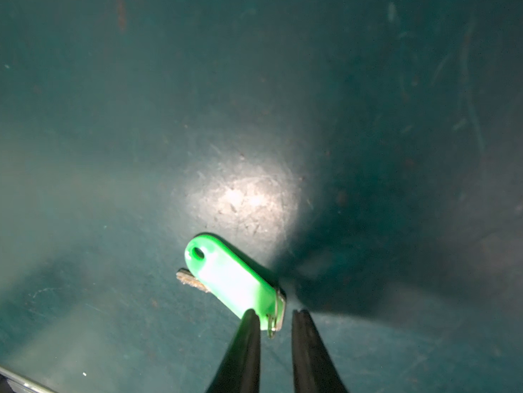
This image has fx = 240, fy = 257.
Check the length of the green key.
52 millimeters
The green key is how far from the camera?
105 millimeters
